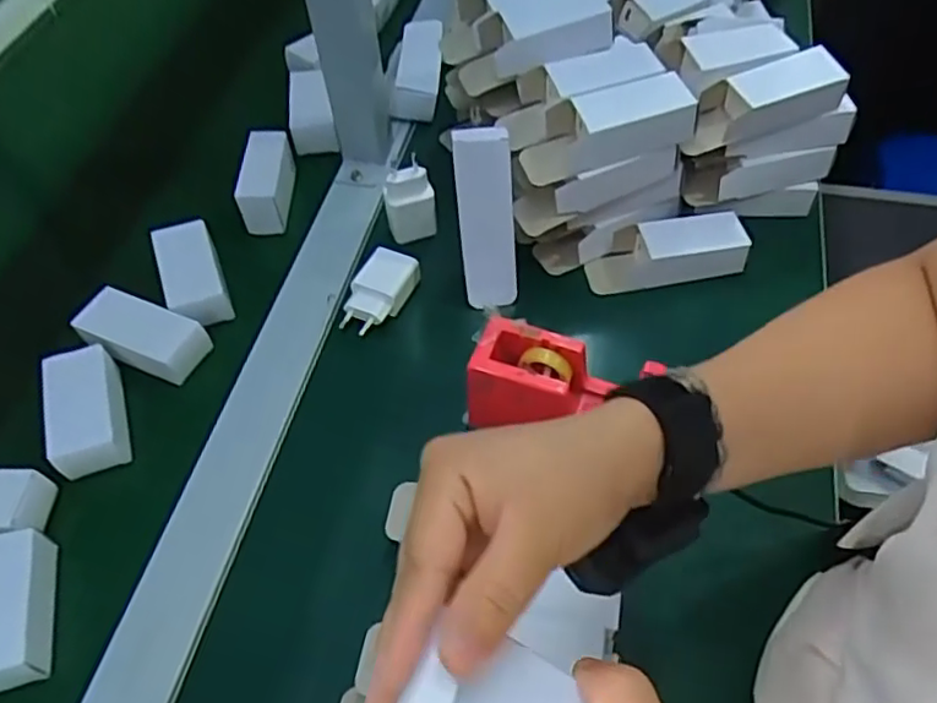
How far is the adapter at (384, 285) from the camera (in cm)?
59.2
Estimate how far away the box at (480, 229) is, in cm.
57.1
